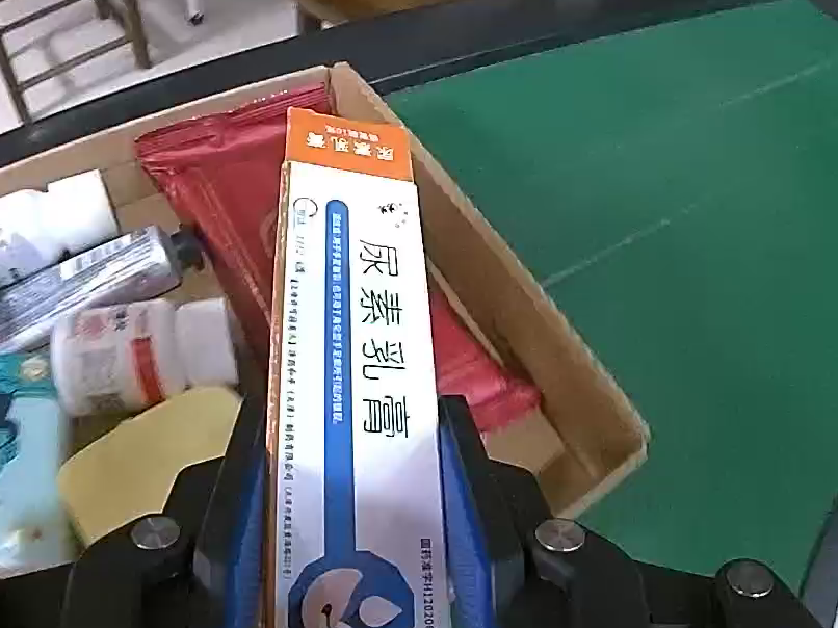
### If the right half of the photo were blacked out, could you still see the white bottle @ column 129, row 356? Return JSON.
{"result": "yes"}

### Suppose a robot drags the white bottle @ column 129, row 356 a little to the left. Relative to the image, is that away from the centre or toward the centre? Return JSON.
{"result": "away from the centre"}

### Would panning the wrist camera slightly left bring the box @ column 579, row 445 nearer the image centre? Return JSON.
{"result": "no"}

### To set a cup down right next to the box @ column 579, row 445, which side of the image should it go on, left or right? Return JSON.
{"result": "right"}

